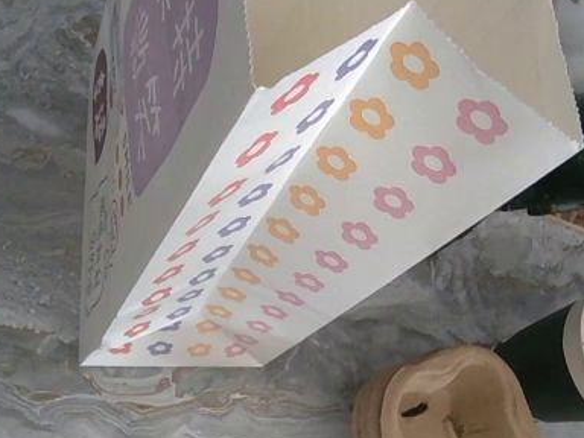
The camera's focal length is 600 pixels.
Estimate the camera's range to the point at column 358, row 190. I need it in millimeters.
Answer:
About 201 millimeters.
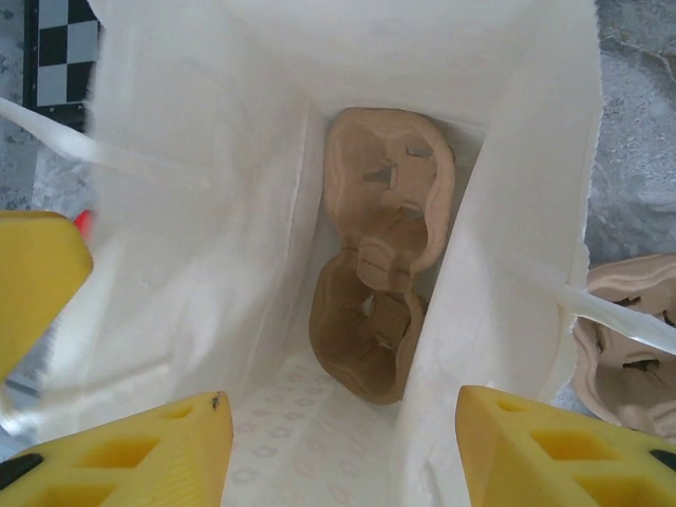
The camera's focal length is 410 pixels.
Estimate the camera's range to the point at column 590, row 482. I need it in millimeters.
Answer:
About 58 millimeters.
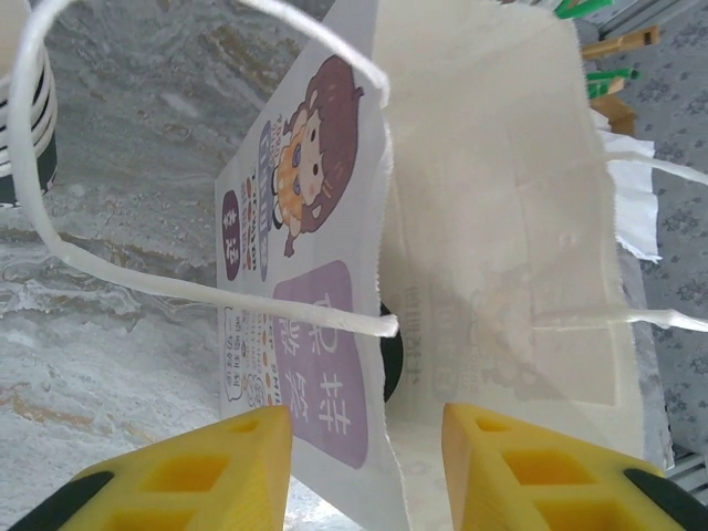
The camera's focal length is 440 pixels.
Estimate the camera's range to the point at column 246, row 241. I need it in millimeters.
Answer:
About 307 millimeters.
